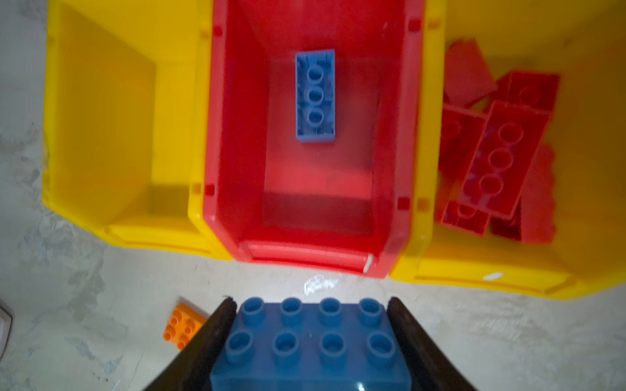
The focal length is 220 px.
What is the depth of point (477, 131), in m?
0.142
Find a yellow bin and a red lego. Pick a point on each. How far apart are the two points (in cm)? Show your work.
Yellow bin: pixel (566, 37), depth: about 14.9 cm
Red lego: pixel (468, 79), depth: about 15.2 cm
Gap in the image plane: about 6.8 cm
Depth gap = 15.2 - 14.9 = 0.3 cm
Straight-line distance = sqrt(gap in the image plane^2 + depth gap^2) = sqrt(6.8^2 + 0.3^2) = 6.8 cm
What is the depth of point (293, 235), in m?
0.181
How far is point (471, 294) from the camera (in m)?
0.187
